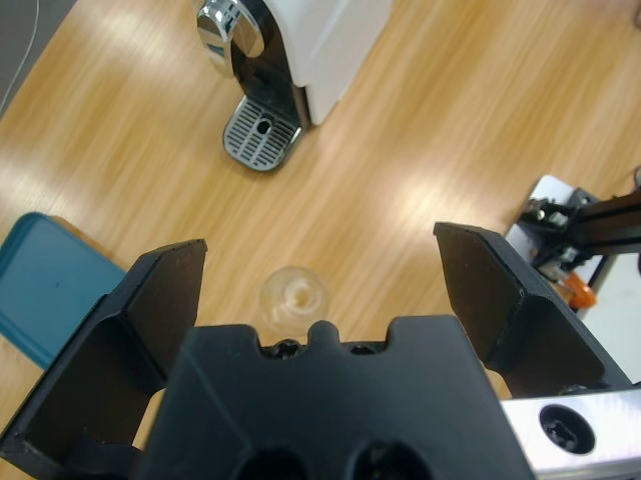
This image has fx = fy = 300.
[INFO] camera range to the surface at 609,298: 36.3cm.
[INFO] the surface at 159,223 camera distance: 39.6cm.
[INFO] the surface at 318,213 vs the surface at 627,215 nearer: The surface at 627,215.
[INFO] the surface at 395,210 range from camera: 38.1cm.
[INFO] the surface at 535,37 z-depth: 38.2cm.
[INFO] the surface at 129,81 z distance from camera: 40.6cm.
